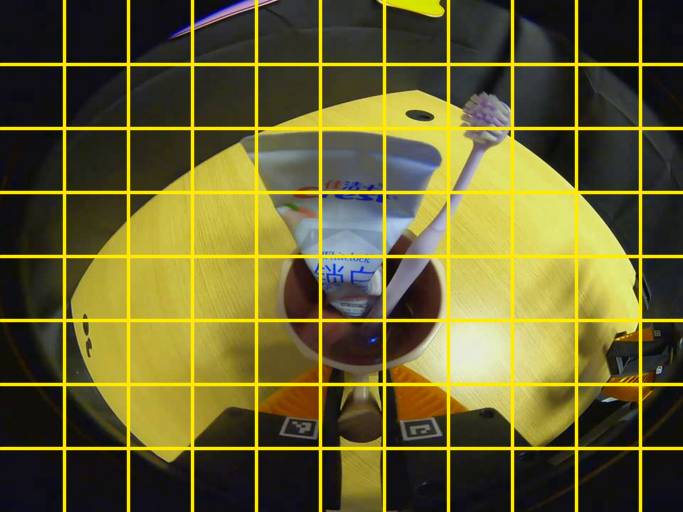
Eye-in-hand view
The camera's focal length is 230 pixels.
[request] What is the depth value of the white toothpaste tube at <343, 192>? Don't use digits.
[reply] Six centimetres.
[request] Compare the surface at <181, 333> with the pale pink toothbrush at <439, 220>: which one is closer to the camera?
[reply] The pale pink toothbrush at <439, 220>.
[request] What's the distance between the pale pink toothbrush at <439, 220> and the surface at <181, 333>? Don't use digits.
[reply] Twenty-nine centimetres.
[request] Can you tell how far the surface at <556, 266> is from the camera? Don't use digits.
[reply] Twenty centimetres.
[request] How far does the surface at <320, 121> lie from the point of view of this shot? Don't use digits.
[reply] Thirty-three centimetres.
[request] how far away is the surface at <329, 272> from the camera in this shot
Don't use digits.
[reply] Nine centimetres.
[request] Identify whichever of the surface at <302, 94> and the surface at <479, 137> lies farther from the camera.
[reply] The surface at <302, 94>.
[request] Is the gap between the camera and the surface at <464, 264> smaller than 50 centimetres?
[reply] Yes.
